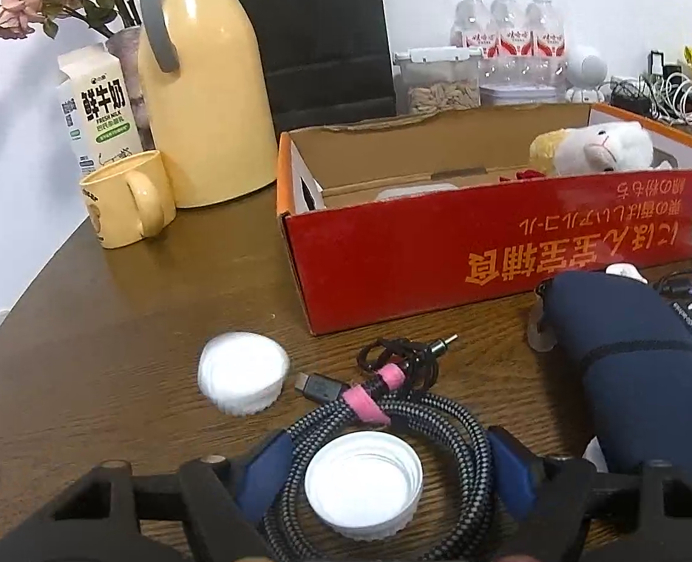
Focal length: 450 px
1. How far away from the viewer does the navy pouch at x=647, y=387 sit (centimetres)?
13.0 centimetres
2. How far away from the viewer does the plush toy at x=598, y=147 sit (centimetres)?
26.6 centimetres
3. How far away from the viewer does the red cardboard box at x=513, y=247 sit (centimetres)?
23.1 centimetres
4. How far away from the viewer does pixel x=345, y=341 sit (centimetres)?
23.9 centimetres
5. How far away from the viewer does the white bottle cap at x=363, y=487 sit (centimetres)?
14.0 centimetres
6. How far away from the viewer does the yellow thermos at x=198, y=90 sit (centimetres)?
42.3 centimetres
